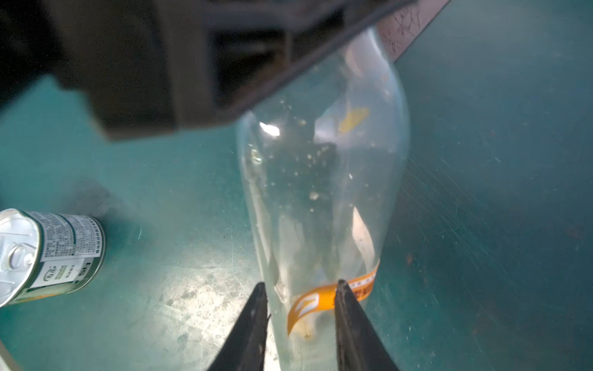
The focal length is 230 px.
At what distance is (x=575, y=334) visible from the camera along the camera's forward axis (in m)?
0.195

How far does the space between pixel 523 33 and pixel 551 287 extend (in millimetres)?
242

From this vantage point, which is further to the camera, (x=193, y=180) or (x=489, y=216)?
(x=193, y=180)

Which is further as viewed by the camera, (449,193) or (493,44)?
(493,44)

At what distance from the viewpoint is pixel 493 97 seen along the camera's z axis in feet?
0.780

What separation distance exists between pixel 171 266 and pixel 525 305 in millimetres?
324

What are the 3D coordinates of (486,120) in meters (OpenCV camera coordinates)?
(0.194, -0.062, 0.234)

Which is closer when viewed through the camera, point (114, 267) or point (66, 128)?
point (114, 267)

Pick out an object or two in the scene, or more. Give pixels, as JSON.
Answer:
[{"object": "clear glass bottle", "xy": [324, 185]}, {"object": "orange label", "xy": [317, 299]}]

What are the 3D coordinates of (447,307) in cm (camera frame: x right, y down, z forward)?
(13.0, 9.7, 21.0)

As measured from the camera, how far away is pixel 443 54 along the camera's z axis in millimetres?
255

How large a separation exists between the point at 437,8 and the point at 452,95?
0.109 meters

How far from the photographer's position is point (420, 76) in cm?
25.3

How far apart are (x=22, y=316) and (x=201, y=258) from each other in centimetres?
20.7

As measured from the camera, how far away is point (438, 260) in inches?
8.55

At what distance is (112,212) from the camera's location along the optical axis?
273mm

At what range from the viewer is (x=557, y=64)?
0.236 metres

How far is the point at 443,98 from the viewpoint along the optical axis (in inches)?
9.64
